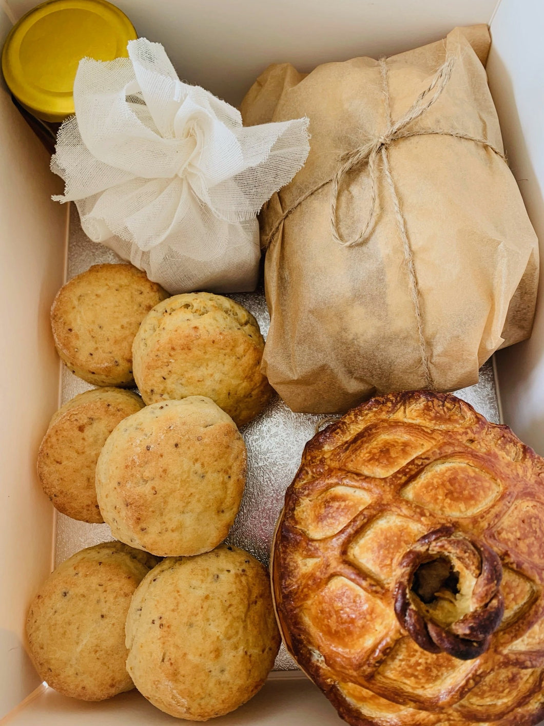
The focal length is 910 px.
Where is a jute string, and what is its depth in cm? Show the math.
Location: (373, 158)
Edge pixels: (384, 59), (425, 385)
Apparent size = √((425 − 384)² + (385 − 59)²) = 329 px
Actual size ≈ 13.9 cm
Depth = focal length × actual size ÷ apparent size = 910 × 13.9 ÷ 329 = 38.4 cm
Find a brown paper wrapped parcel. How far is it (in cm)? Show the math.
Location: (392, 229)
Edge pixels: (378, 391), (410, 52)
Apparent size = √((410 − 378)² + (391 − 52)²) = 341 px
Actual size ≈ 14.7 cm
Depth = focal length × actual size ÷ apparent size = 910 × 14.7 ÷ 341 = 39.2 cm
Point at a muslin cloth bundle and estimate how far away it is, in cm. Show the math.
Location: (171, 171)
Edge pixels: (75, 78), (258, 256)
Apparent size = √((258 − 75)² + (256 − 78)²) = 255 px
Actual size ≈ 11.2 cm
Depth = focal length × actual size ÷ apparent size = 910 × 11.2 ÷ 255 = 40.0 cm
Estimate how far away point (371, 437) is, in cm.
36.8
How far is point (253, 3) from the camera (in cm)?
43.4
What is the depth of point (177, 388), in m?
0.415
